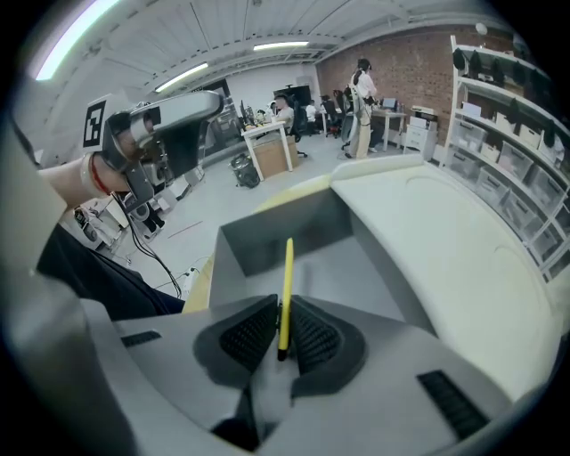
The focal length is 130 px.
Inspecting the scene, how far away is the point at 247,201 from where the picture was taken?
1.80 m

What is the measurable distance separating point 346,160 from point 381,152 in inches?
33.39

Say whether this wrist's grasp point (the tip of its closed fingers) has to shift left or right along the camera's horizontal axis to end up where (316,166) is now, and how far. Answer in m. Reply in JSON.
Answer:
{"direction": "right", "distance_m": 0.491}

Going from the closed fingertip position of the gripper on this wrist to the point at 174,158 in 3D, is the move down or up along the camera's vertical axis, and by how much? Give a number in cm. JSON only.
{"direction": "up", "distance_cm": 15.9}

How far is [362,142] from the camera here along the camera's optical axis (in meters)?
1.74

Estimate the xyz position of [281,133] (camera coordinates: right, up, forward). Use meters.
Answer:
(-0.081, 1.369, 1.663)

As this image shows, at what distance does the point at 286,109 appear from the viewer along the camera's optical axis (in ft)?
6.02

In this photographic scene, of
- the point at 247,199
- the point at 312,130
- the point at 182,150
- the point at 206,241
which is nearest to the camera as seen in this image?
the point at 182,150

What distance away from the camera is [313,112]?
3.54 metres

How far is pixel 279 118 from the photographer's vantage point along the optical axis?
6.162 ft

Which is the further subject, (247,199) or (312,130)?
(312,130)

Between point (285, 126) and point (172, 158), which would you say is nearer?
point (172, 158)

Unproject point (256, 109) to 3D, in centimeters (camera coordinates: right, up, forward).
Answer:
(-105.5, 403.5, 353.5)

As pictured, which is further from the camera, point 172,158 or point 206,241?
point 206,241

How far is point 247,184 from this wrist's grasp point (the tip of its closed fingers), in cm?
211.1

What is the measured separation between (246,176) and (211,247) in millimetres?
1176

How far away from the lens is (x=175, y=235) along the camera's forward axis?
170.4 centimetres

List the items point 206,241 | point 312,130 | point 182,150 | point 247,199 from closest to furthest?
point 182,150 < point 206,241 < point 247,199 < point 312,130

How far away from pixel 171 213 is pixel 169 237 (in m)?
0.94

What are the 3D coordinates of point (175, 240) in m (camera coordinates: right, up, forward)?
(-1.658, -0.157, 1.631)

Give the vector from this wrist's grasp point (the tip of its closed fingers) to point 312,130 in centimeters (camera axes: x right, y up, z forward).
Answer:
(87.0, 353.1, 393.4)

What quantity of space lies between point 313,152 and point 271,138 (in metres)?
1.07

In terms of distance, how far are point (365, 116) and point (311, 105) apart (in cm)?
316.0

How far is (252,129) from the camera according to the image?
5.527 feet

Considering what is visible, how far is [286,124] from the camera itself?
1.95m

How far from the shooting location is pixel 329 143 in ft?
9.59

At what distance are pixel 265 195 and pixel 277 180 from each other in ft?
1.32
